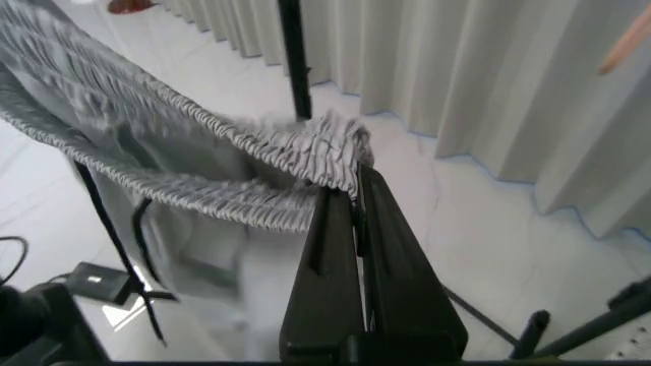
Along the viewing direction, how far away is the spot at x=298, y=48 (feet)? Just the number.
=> 2.3
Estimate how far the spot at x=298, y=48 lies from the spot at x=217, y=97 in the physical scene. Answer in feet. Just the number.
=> 3.7
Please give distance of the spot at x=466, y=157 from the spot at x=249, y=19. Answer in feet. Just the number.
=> 4.4
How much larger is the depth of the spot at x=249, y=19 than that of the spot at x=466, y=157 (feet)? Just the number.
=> 1.5
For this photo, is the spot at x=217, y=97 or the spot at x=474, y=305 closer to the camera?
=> spot at x=474, y=305
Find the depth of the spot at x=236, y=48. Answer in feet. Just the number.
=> 6.7
